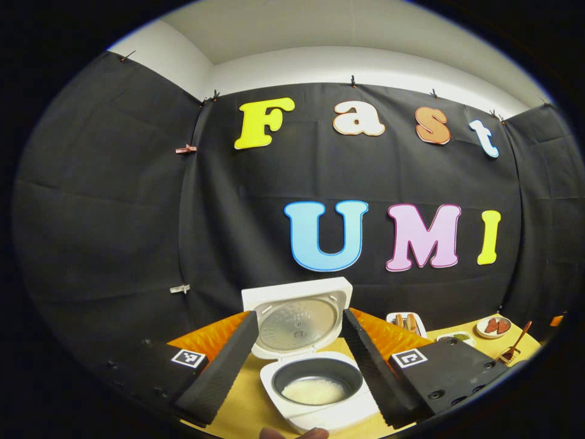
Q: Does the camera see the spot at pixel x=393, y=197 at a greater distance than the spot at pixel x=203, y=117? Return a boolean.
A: False
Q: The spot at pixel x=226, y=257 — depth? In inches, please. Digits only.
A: 32.7
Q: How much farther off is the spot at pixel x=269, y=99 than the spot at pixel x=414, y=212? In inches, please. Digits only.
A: 5.9
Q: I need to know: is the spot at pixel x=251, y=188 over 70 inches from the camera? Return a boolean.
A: False
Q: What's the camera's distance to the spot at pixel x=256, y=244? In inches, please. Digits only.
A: 32.0
